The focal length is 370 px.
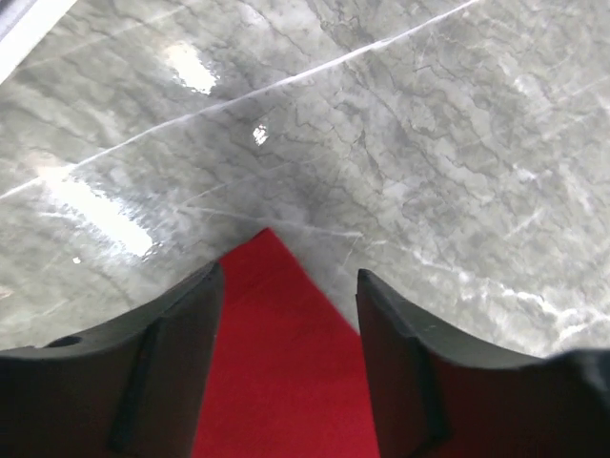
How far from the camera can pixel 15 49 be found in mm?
144

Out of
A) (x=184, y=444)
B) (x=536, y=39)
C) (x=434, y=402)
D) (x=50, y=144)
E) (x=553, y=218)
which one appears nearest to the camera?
(x=434, y=402)

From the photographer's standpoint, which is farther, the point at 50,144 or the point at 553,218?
the point at 553,218

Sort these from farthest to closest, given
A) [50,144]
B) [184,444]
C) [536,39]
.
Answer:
[536,39], [50,144], [184,444]

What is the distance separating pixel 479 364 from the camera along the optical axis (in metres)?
0.06

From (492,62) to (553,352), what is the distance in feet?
0.65

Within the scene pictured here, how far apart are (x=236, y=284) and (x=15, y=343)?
4.29 inches

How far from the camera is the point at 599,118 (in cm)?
20.6

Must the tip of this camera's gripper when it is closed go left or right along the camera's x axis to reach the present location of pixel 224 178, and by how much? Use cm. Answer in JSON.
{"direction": "left", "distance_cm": 3.1}

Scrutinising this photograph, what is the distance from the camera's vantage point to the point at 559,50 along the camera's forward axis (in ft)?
0.62

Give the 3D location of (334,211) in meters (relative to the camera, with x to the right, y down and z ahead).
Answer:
(0.015, -0.010, 0.190)

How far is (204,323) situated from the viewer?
12.2cm

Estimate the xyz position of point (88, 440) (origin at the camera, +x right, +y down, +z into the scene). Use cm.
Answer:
(-3.7, 3.6, 6.3)

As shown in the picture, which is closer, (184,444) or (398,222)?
(184,444)

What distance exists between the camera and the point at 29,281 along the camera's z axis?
0.560 feet

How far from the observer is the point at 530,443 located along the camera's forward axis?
0.04 meters

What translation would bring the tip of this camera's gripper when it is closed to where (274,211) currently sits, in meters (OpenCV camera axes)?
(-0.008, -0.028, 0.035)

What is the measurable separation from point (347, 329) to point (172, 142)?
135 millimetres

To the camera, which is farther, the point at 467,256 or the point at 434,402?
the point at 467,256

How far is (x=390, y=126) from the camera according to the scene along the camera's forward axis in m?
0.18

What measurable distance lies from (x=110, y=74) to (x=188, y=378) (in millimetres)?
126

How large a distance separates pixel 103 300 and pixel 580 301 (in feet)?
0.95

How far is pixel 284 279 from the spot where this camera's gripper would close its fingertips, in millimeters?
46

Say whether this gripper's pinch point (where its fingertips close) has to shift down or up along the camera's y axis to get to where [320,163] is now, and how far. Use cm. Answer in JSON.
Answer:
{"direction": "up", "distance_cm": 5.1}

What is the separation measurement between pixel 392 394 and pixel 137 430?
0.187 ft

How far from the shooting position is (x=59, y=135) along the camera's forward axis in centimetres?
15.6

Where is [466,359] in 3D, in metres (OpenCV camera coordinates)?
(0.028, 0.022, 0.063)
